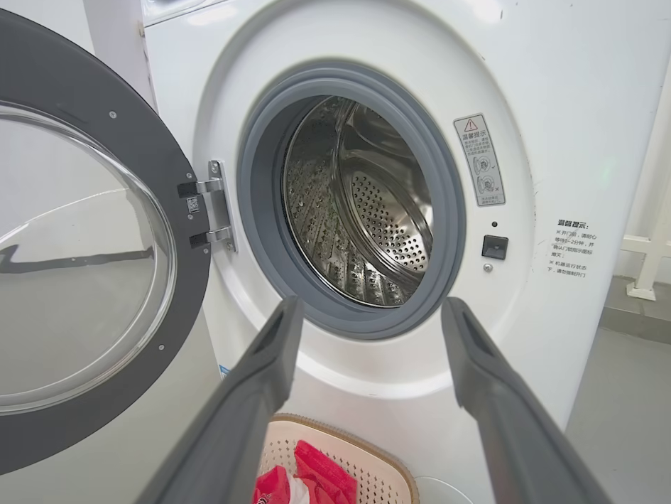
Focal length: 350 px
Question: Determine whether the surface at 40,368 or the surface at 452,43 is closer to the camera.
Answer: The surface at 452,43

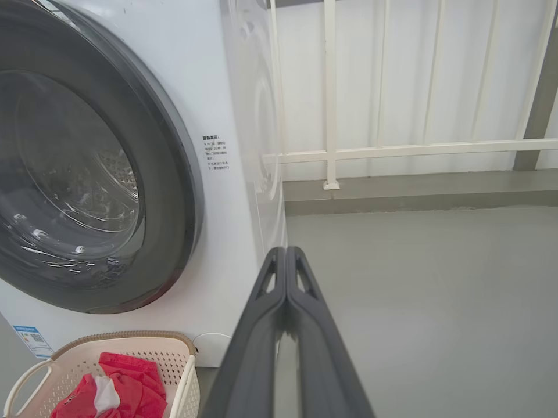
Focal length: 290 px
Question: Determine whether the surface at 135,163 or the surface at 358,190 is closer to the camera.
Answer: The surface at 135,163

